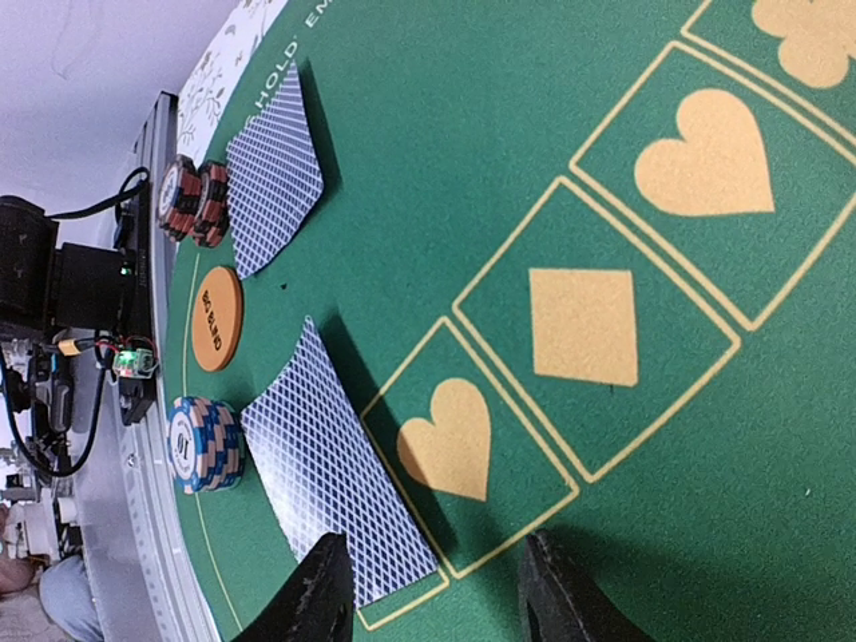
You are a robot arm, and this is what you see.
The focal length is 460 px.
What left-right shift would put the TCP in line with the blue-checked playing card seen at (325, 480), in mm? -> left: 33 millimeters
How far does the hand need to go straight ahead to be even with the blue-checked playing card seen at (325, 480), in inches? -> 1.4 inches
